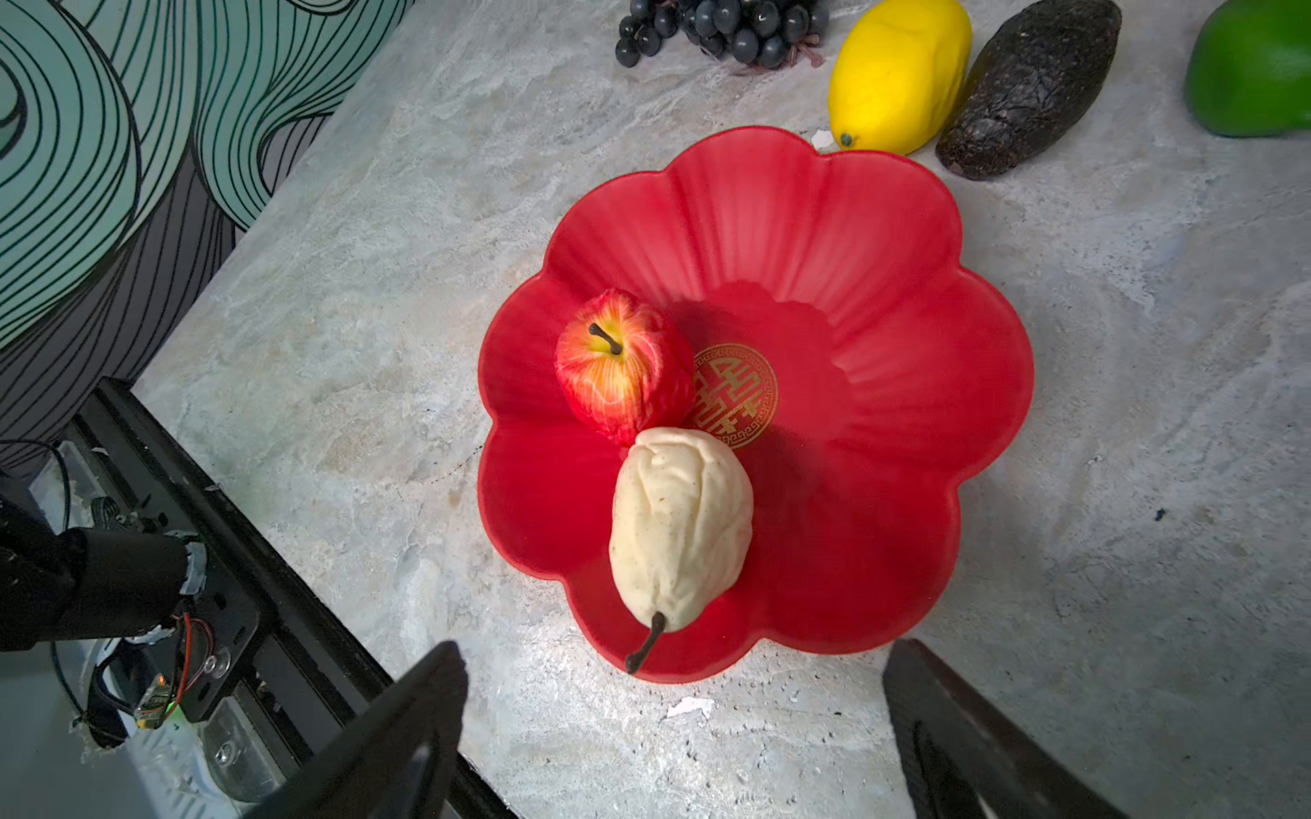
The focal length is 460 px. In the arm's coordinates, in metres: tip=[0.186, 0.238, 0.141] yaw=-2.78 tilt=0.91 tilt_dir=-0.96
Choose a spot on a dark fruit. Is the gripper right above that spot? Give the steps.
Dark fruit: pixel (744, 44)
Where the gripper would land: (740, 642)
Offset right in the picture ≈ 0.023 m
Offset up in the picture ≈ 0.337 m
Picture right, in the arm's axes = (cos(yaw), sin(yaw)) = (cos(-2.78), sin(-2.78)) = (-0.935, -0.354)
Picture up, in the arm's axes = (-sin(yaw), cos(yaw)) = (0.354, -0.935)
Move = offset right × picture right + offset up × picture up = 0.023 × (-0.935, -0.354) + 0.337 × (0.354, -0.935) = (0.098, -0.323) m
Target = tip + move = (0.186, 0.238) + (0.098, -0.323) = (0.284, -0.085) m
Distance to move = √(0.098² + (-0.323)²) = 0.338 m
Lined up (within 0.02 m)? 0.338 ≥ 0.02, so no
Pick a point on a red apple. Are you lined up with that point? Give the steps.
Red apple: pixel (621, 351)
Where the gripper would land: (740, 642)
Offset right in the picture ≈ -0.042 m
Offset up in the picture ≈ 0.111 m
Picture right, in the arm's axes = (cos(yaw), sin(yaw)) = (cos(-2.78), sin(-2.78)) = (-0.935, -0.354)
Picture up, in the arm's axes = (-sin(yaw), cos(yaw)) = (0.354, -0.935)
Move = offset right × picture right + offset up × picture up = -0.042 × (-0.935, -0.354) + 0.111 × (0.354, -0.935) = (0.079, -0.089) m
Target = tip + move = (0.186, 0.238) + (0.079, -0.089) = (0.265, 0.149) m
Distance to move = √(0.079² + (-0.089)²) = 0.119 m
Lined up (within 0.02 m)? 0.119 ≥ 0.02, so no
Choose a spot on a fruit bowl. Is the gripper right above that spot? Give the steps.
Fruit bowl: pixel (867, 356)
Where the gripper would land: (740, 642)
Offset right in the picture ≈ 0.066 m
Offset up in the picture ≈ 0.120 m
Picture right, in the arm's axes = (cos(yaw), sin(yaw)) = (cos(-2.78), sin(-2.78)) = (-0.935, -0.354)
Picture up, in the arm's axes = (-sin(yaw), cos(yaw)) = (0.354, -0.935)
Move = offset right × picture right + offset up × picture up = 0.066 × (-0.935, -0.354) + 0.120 × (0.354, -0.935) = (-0.019, -0.136) m
Target = tip + move = (0.186, 0.238) + (-0.019, -0.136) = (0.167, 0.102) m
Distance to move = √((-0.019)² + (-0.136)²) = 0.137 m
Lined up (within 0.02 m)? 0.137 ≥ 0.02, so no
